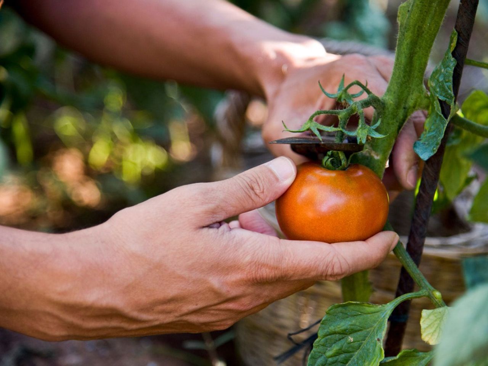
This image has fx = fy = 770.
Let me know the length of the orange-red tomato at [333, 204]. 7.2 cm
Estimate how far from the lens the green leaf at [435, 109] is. 48.2 cm
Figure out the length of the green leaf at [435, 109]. 8.2 cm
